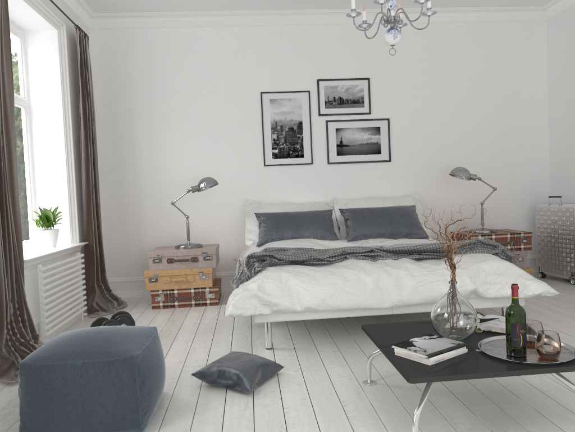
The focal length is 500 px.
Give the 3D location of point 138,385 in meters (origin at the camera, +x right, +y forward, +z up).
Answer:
(-0.66, 2.21, -0.75)

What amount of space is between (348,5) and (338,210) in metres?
2.19

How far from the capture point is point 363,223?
497 centimetres

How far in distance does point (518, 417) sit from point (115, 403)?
1780 millimetres

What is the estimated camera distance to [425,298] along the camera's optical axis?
3.26 m

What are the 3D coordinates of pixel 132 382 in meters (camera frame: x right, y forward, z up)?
(-0.68, 2.19, -0.73)

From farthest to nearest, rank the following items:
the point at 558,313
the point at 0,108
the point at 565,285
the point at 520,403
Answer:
the point at 565,285 > the point at 558,313 > the point at 0,108 > the point at 520,403

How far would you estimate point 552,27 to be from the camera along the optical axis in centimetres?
559

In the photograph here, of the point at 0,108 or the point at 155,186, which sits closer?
the point at 0,108

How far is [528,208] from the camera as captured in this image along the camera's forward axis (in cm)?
578

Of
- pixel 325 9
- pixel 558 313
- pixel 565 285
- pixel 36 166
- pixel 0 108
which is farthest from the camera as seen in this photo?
pixel 325 9

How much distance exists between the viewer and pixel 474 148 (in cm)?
569

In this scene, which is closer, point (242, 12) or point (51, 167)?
point (51, 167)

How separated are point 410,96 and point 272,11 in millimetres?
1781

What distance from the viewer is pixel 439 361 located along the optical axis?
208 cm

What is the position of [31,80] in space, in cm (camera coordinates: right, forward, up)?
(-231, 449, 122)

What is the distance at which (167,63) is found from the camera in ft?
17.7

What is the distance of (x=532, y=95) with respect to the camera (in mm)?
5724

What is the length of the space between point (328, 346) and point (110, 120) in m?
3.51

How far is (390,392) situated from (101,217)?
12.8 ft

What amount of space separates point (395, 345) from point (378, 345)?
155 millimetres

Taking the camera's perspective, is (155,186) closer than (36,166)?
No

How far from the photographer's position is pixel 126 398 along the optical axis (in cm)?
217
